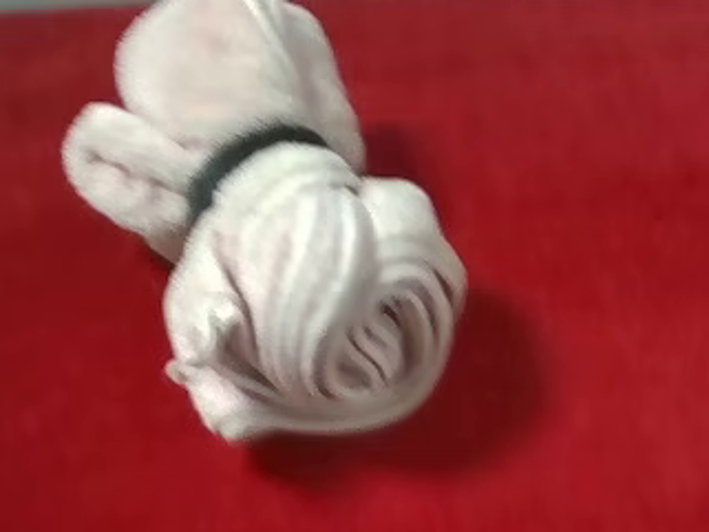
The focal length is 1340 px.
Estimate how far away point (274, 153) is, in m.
0.463
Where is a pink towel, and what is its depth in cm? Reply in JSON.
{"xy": [314, 299], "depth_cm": 42.5}
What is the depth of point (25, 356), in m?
0.512
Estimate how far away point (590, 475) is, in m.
0.474
